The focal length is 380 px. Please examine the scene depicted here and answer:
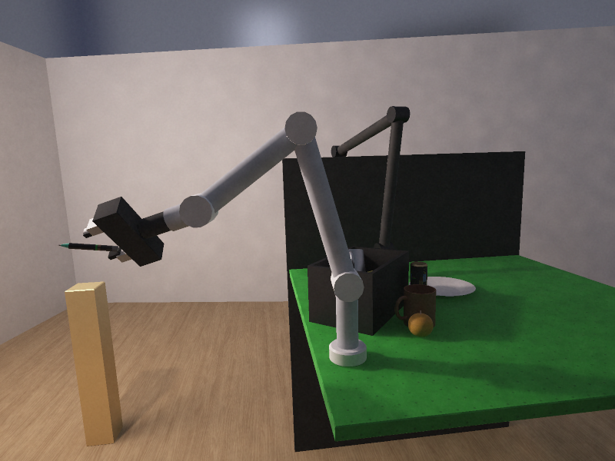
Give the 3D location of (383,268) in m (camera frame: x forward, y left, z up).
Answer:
(1.052, -0.208, -0.105)

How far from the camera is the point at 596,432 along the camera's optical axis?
192.9 centimetres

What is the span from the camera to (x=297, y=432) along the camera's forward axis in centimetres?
185.1

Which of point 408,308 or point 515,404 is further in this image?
point 408,308

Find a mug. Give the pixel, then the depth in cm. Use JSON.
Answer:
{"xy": [417, 302], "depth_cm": 103.6}

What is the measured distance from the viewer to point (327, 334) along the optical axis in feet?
3.395

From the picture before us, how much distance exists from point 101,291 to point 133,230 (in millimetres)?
1342

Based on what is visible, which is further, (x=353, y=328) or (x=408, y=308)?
(x=408, y=308)

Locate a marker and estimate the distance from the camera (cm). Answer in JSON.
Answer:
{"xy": [91, 247], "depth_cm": 83.5}

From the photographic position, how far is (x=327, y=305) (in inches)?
42.57

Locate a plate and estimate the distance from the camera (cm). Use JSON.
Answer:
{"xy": [450, 286], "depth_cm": 138.4}

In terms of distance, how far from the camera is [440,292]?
1.330 m

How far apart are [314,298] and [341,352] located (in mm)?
257

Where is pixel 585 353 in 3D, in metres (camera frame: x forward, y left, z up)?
(0.892, -0.648, -0.286)

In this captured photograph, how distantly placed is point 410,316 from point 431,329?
8.1cm

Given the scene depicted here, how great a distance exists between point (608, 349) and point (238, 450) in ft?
5.415

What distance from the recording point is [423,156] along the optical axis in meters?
1.709

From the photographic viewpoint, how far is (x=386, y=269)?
107.3cm

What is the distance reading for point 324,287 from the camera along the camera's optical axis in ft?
3.530

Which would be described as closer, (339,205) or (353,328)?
(353,328)
